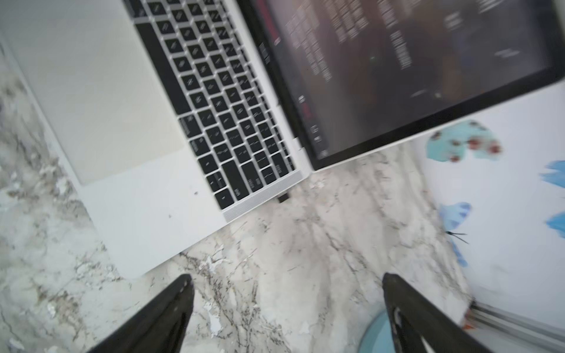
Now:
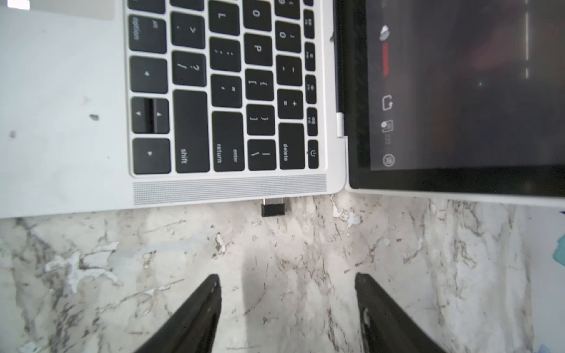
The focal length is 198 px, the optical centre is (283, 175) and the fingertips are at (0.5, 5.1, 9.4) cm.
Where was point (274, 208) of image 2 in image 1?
[283, 197]
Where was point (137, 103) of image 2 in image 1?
[209, 178]
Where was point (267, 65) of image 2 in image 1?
[254, 132]
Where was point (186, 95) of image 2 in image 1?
[226, 164]
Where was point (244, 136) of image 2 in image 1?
[257, 170]
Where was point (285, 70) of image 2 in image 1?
[263, 130]
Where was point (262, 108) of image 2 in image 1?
[260, 154]
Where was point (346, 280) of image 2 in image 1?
[329, 215]
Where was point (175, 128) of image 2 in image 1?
[228, 182]
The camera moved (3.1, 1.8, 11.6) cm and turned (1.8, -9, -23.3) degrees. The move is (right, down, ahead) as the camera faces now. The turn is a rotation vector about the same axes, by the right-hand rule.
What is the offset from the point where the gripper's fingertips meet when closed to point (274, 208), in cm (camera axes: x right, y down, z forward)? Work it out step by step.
Same point in image 1: (283, 197)
Lens distortion: small, but non-square pixels can throw off triangulation
Estimated depth: about 11.8 cm
Right of the camera: about -0.6 cm
Down from the camera: about 1.8 cm
From the fingertips = (right, down, depth) - fingertips = (-0.6, 1.8, 11.8) - (0.5, 5.1, 9.4) = (-1.1, -3.3, 2.4) cm
Between the fingers? no
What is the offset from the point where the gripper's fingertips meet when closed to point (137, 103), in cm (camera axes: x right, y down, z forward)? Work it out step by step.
Same point in image 1: (209, 178)
Lens distortion: small
Corrected for the turn = (209, 178) rotated by (-1.8, 9, 23.3) degrees = (245, 162)
Disparity in x = 245 - 137 = 108 px
Pixels from centre = 245 - 283 = -38 px
Depth = (focal length * move right - pixels from centre * move ahead) / disparity = (198 * 3.1 - (-38) * 11.6) / 108 = (613.8 - (-440.8)) / 108 = 1054.6 / 108 = 9.8 cm
Right of the camera: about -7.3 cm
Down from the camera: about -3.4 cm
From the fingertips = (right, down, depth) - fingertips = (-7.3, -3.4, 9.8) - (0.5, 5.1, 9.4) = (-7.8, -8.5, 0.4) cm
Between the fingers? no
